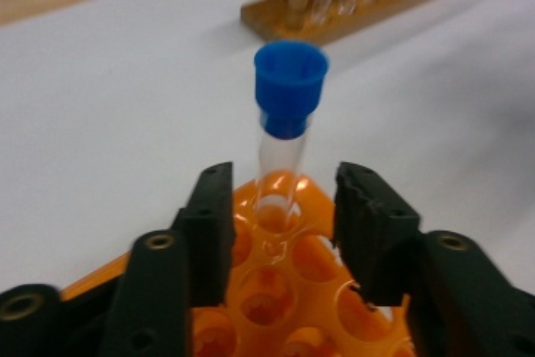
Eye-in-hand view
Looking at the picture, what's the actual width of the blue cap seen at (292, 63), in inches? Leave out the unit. 0.5
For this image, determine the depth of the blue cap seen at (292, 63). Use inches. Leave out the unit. 2.8
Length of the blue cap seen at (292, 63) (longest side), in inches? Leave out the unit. 0.9
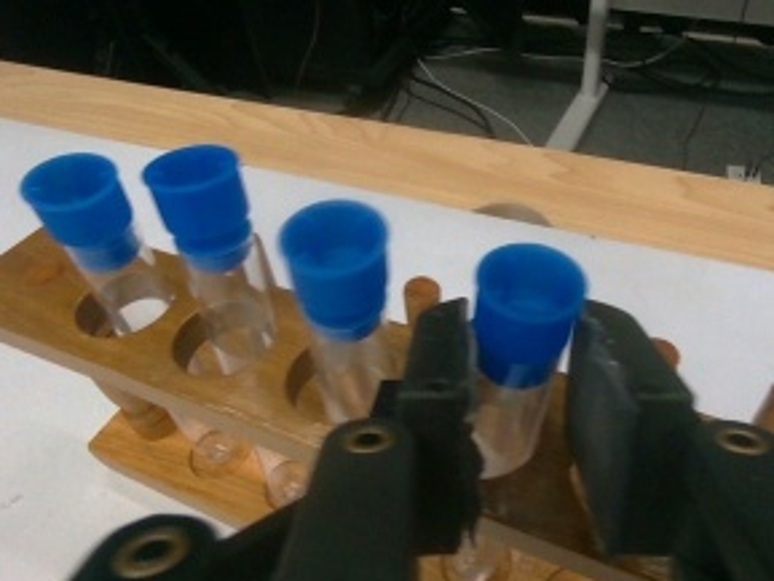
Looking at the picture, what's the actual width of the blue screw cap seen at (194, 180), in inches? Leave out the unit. 0.6
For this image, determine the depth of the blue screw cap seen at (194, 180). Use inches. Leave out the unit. 4.1
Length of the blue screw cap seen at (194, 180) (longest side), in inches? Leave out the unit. 0.9
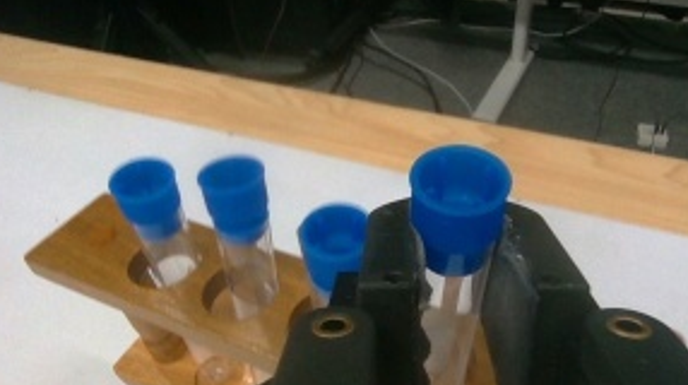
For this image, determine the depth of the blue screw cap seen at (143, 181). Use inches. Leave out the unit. 5.5
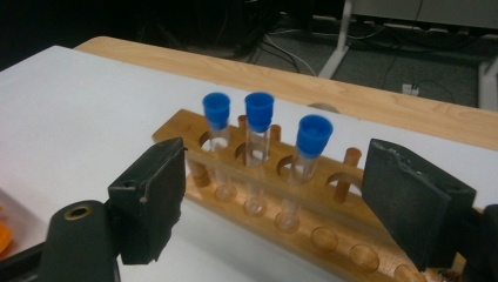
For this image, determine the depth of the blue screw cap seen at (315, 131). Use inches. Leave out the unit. 5.0
